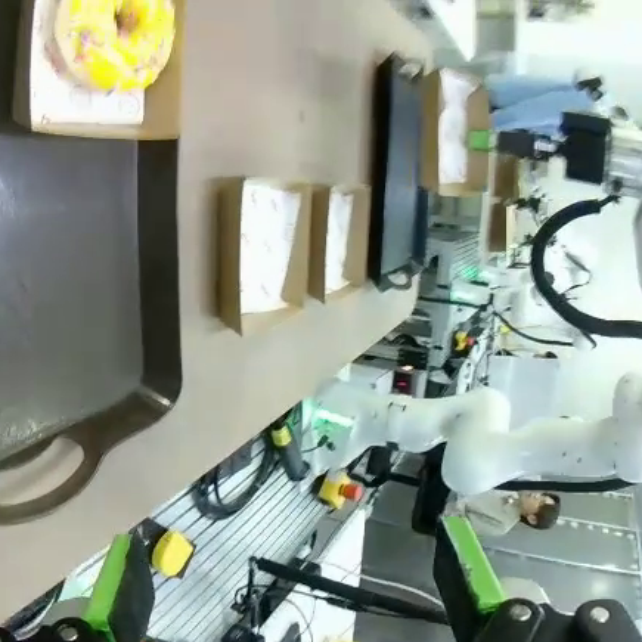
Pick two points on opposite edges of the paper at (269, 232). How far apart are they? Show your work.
Physical span ~ 13.5 cm
Edge pixels: (267, 311), (271, 186)
Span in the image = sqrt((271 - 267)**2 + (311 - 186)**2) = 125 px
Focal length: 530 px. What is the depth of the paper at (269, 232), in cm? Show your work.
Depth = focal length * physical span / span in the image = 530 * 13.5 / 125 = 57.2 cm
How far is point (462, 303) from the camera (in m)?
2.551
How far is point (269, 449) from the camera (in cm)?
96.7
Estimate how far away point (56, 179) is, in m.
0.302
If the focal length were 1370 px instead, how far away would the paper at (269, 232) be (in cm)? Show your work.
Depth = focal length * physical span / span in the image = 1370 * 13.5 / 125 = 148.0 cm
